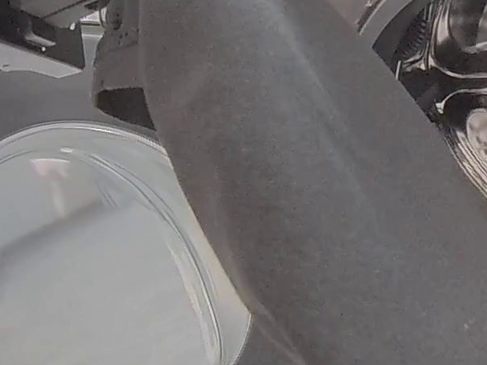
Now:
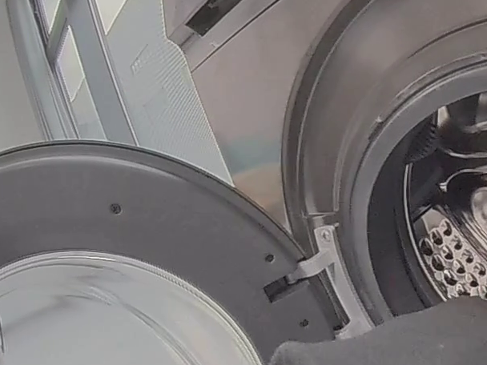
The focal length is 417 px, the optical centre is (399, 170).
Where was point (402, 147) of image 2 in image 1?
[391, 37]
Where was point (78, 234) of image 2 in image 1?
[79, 107]
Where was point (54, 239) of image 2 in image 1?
[56, 111]
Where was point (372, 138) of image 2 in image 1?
[363, 24]
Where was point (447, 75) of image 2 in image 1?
out of view
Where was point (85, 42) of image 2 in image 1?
out of view
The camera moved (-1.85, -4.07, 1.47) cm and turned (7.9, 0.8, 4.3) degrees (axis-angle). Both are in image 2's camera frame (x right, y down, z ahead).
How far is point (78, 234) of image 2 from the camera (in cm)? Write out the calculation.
Match in image 1: (79, 107)
Lens distortion: too large to triangulate
Depth ~ 26.3 cm
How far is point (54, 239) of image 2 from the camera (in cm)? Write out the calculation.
Match in image 1: (56, 111)
Lens distortion: too large to triangulate
Depth ~ 25.4 cm
